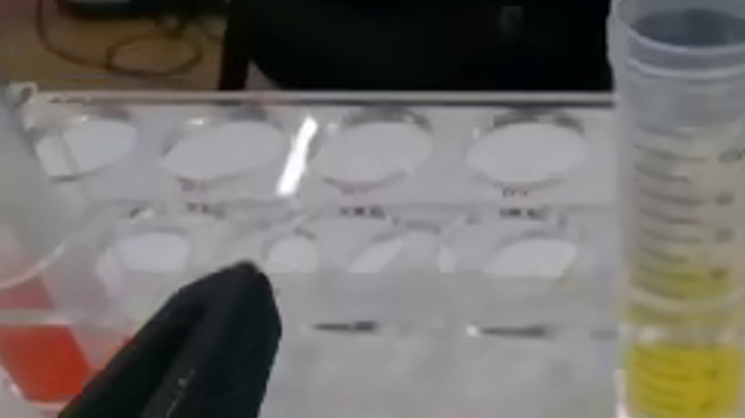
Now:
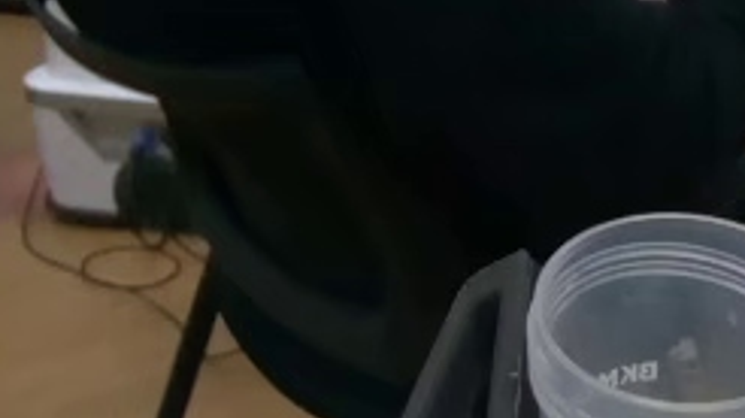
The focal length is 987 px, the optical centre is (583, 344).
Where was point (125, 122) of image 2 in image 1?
out of view
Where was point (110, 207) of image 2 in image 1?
out of view
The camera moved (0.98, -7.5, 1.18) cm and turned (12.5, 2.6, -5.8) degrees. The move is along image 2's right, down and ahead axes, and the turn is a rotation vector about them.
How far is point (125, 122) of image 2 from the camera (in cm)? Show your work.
In image 1: out of view, so can't triangulate
Depth ≈ 188.5 cm
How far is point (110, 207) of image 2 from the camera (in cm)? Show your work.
In image 1: out of view, so can't triangulate
Depth ≈ 198.8 cm
